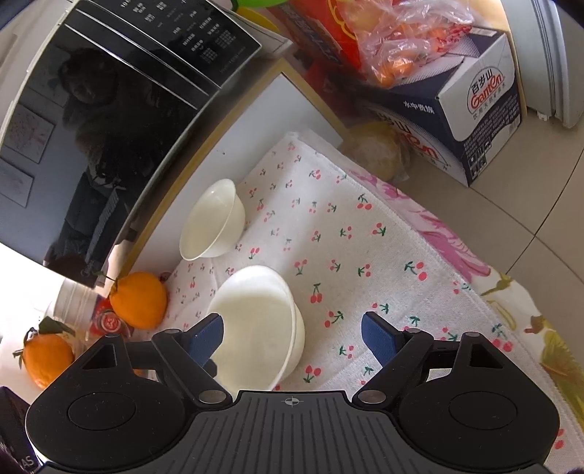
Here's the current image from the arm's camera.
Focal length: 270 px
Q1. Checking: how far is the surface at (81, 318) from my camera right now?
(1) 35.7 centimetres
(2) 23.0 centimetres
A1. 1

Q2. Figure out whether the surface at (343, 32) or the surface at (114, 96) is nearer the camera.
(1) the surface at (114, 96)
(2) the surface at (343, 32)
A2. 1

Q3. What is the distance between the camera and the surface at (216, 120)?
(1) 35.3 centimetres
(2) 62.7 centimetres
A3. 1

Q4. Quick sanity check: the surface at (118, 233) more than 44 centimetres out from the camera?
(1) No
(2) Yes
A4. 1

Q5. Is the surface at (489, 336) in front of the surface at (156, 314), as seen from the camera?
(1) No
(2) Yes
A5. 2

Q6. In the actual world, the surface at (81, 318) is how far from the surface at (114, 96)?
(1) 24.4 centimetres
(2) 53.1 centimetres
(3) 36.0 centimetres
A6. 3

